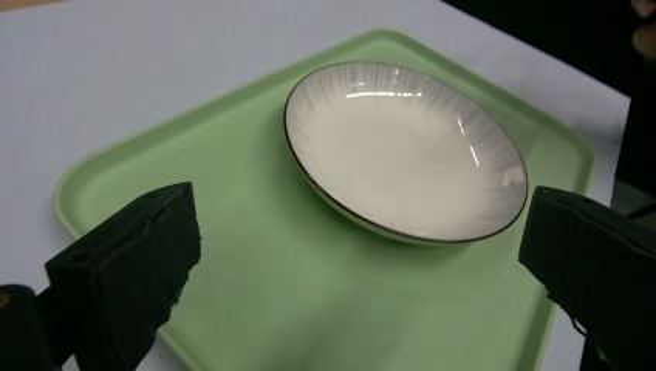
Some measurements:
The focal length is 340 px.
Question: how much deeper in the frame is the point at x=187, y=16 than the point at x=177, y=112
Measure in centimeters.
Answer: Approximately 9.0 cm

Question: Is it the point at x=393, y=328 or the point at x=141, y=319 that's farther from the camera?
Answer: The point at x=393, y=328

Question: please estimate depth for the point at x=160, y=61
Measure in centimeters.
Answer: Approximately 29.1 cm

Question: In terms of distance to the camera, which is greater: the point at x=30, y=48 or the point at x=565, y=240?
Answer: The point at x=30, y=48

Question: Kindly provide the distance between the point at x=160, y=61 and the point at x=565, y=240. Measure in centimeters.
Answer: Approximately 31.9 cm

